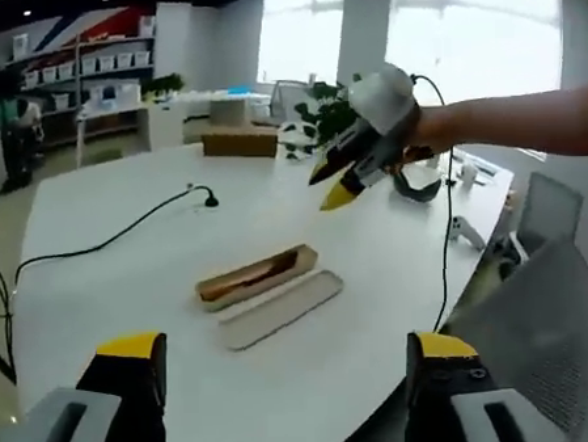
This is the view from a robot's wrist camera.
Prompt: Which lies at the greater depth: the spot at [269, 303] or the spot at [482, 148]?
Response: the spot at [482, 148]

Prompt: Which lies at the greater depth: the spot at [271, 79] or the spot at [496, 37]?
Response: the spot at [271, 79]

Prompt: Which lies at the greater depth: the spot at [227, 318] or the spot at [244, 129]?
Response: the spot at [244, 129]

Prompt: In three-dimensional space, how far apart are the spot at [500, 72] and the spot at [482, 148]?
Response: around 2.4 ft

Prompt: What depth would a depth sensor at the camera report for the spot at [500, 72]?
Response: around 5.3 ft

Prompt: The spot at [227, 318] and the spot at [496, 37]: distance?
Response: around 9.1 ft

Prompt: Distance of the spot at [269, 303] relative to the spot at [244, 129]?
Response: around 2.9 ft

